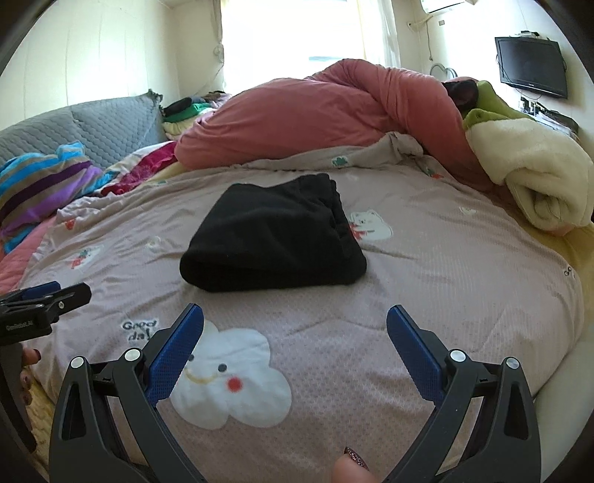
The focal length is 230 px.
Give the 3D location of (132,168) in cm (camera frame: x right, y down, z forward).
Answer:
(-76.5, -35.4, 82.9)

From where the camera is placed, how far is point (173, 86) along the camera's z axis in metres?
2.080

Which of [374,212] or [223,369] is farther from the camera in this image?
[374,212]

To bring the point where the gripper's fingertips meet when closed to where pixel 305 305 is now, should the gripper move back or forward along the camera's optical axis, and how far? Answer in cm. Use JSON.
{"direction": "forward", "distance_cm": 8.3}

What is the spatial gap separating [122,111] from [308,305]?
5.962ft

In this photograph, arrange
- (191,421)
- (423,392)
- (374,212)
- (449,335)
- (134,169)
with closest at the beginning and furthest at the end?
1. (423,392)
2. (191,421)
3. (449,335)
4. (374,212)
5. (134,169)

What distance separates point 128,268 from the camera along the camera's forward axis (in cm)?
29.9

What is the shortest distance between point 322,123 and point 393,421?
0.613 m

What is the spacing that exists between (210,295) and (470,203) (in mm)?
464

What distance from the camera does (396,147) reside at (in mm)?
514

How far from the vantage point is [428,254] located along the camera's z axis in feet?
0.822

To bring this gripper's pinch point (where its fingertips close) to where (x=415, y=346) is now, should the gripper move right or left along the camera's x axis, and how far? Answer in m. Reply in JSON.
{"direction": "right", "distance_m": 0.049}

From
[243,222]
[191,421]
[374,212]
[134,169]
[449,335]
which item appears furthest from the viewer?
[134,169]

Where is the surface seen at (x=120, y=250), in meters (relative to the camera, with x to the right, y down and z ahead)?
(-0.339, 0.012, 0.347)

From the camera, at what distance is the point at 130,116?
3.776 ft

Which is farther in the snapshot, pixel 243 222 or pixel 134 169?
pixel 134 169

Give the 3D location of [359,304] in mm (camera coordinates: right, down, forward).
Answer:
(61, 57, 206)

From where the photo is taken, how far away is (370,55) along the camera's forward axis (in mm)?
2096

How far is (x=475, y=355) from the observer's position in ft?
0.420

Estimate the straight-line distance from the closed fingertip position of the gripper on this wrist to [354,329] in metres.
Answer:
0.080

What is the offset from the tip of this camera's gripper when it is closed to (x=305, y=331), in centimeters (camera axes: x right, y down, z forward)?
(0.8, 3.8, 5.5)

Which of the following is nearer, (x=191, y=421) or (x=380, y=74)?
(x=191, y=421)

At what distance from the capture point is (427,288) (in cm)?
20.3

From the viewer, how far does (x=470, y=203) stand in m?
0.338

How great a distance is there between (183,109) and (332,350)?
2.164 m

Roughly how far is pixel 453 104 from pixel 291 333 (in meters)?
0.568

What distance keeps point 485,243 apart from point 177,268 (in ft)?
1.486
